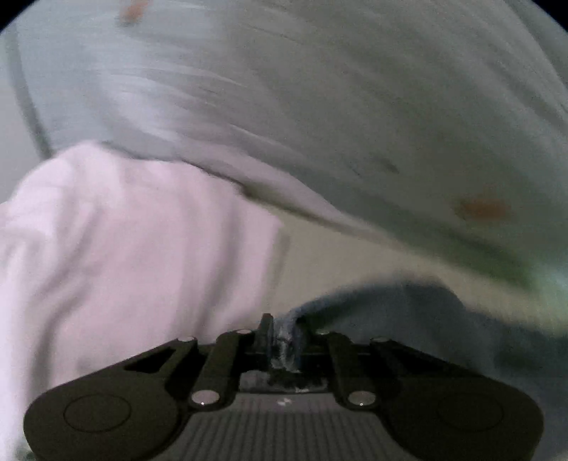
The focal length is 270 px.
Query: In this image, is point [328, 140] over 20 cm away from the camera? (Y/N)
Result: Y
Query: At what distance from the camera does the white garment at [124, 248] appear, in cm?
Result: 19.2
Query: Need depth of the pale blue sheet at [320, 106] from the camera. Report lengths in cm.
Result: 21.7
